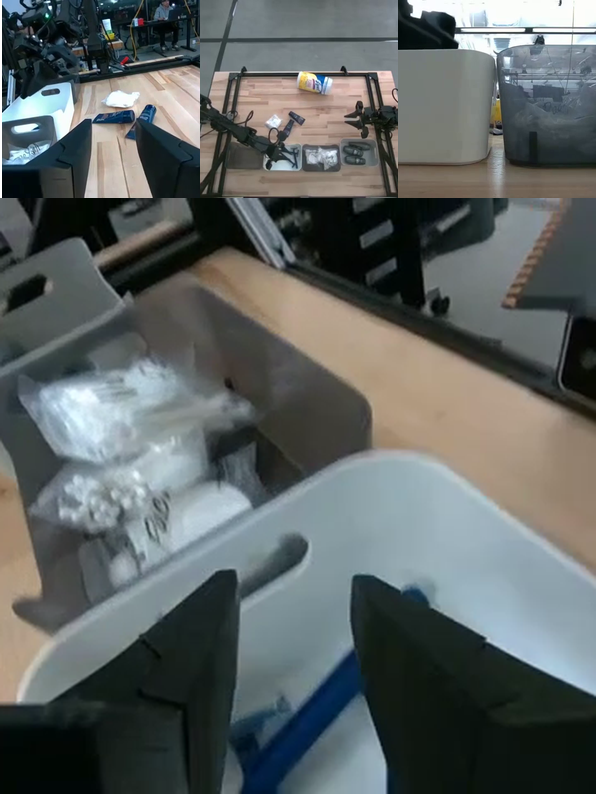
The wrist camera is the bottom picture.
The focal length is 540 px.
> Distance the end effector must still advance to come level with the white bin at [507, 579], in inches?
0.8
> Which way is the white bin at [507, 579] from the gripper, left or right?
right
